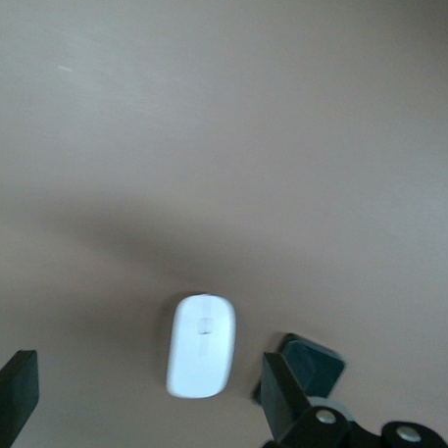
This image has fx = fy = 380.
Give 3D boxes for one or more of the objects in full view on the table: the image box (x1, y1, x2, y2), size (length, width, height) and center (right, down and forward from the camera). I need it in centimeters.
1. white computer mouse: [167, 294, 235, 398]; [11.0, 6.3, 1.6]; [-2.4, 12.3, 38.8] cm

